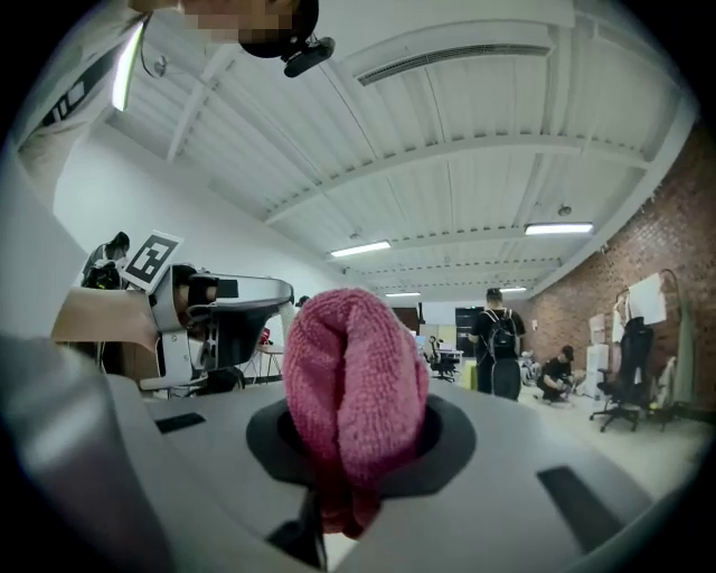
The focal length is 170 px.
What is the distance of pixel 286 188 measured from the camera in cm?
218.0

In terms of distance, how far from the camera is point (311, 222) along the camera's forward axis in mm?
2970

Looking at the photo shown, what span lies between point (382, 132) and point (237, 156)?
182.1cm

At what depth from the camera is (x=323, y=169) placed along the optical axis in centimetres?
186.7

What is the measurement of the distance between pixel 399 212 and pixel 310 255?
7.437 ft

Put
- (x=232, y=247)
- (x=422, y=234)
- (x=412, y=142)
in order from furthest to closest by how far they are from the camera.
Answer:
(x=422, y=234) → (x=232, y=247) → (x=412, y=142)

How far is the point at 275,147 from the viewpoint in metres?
1.511

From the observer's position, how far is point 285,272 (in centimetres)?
315.8

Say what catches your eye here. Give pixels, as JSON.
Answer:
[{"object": "cloth", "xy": [355, 392]}]

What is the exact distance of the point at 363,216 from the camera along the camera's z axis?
2740 mm

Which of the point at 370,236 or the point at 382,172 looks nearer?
the point at 382,172

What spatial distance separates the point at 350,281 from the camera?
511.0cm

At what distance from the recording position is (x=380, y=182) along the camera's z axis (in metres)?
2.026

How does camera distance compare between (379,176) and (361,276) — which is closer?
(379,176)

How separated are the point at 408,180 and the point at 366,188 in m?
0.587

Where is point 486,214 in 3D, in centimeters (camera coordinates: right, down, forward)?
(193.5, -112.1, 219.1)

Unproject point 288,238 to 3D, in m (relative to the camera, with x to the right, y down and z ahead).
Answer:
(-1.551, -0.951, 3.213)

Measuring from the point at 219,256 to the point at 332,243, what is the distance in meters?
2.248
